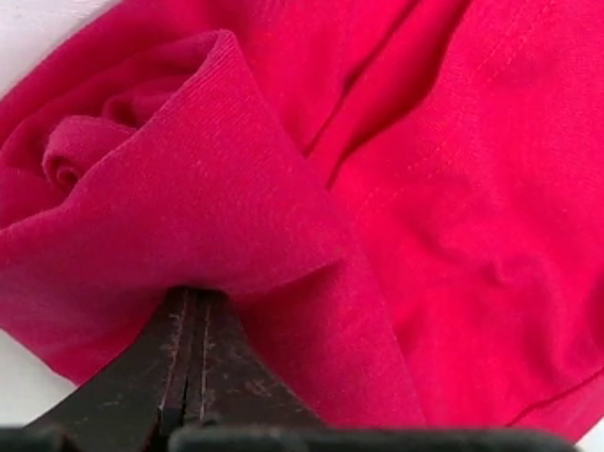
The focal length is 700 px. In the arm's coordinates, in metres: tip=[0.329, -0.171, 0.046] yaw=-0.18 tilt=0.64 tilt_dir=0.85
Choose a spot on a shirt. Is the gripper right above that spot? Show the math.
Shirt: pixel (98, 190)
Spot straight below the gripper: (155, 246)
Gap right in the picture ≈ -0.021 m
Gap up in the picture ≈ 0.029 m
Picture right, in the arm's axes = (cos(yaw), sin(yaw)) = (cos(-0.18), sin(-0.18)) = (0.984, -0.179)
Picture up, in the arm's axes = (-sin(yaw), cos(yaw)) = (0.179, 0.984)
Move = gap right × picture right + gap up × picture up = -0.021 × (0.984, -0.179) + 0.029 × (0.179, 0.984) = (-0.015, 0.032) m
Goal = tip + move = (0.329, -0.171) + (-0.015, 0.032) = (0.314, -0.139) m
Length of the move = √((-0.015)² + 0.032²) = 0.035 m
Lined up (within 0.02 m)? 0.035 ≥ 0.02, so no
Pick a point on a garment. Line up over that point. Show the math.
Garment: pixel (505, 112)
Spot straight below the gripper: (155, 246)
Gap right in the picture ≈ 0.102 m
Gap up in the picture ≈ 0.029 m
Picture right, in the arm's axes = (cos(yaw), sin(yaw)) = (cos(-0.18), sin(-0.18)) = (0.984, -0.179)
Picture up, in the arm's axes = (-sin(yaw), cos(yaw)) = (0.179, 0.984)
Move = gap right × picture right + gap up × picture up = 0.102 × (0.984, -0.179) + 0.029 × (0.179, 0.984) = (0.106, 0.010) m
Goal = tip + move = (0.329, -0.171) + (0.106, 0.010) = (0.435, -0.161) m
Length of the move = √(0.106² + 0.010²) = 0.106 m
Already lined up (within 0.02 m)? 0.106 ≥ 0.02, so no
